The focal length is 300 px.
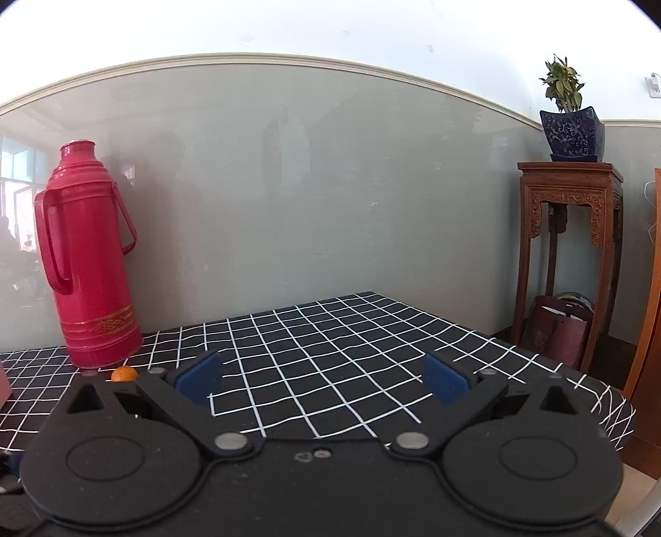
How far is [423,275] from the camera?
30.26 inches

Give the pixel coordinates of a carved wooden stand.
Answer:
(607, 265)

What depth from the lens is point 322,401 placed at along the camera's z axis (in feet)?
1.02

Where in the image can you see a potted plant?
[568, 124]

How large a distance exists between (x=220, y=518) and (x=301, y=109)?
671 millimetres

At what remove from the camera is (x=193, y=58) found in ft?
1.52

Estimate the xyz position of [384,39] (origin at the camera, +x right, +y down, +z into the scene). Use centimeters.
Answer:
(16.4, -65.0, 62.4)

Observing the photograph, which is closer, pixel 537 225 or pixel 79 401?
pixel 79 401

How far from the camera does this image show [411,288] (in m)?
0.76

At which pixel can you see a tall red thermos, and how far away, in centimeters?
(89, 285), 35.9 centimeters

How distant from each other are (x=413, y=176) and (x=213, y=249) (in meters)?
0.50

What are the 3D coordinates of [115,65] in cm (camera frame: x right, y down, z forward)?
(-42.6, -44.1, 39.9)

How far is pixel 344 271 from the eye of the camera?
2.221 ft

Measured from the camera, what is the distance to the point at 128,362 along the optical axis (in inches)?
15.70

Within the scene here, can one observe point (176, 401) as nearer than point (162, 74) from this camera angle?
Yes

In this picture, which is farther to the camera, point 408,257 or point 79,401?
point 408,257

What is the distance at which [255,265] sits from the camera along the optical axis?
1.962 ft

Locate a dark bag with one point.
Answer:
(558, 335)

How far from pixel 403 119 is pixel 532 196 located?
437 millimetres

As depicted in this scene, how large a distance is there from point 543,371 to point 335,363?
271 mm

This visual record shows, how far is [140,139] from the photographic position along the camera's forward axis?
463 mm
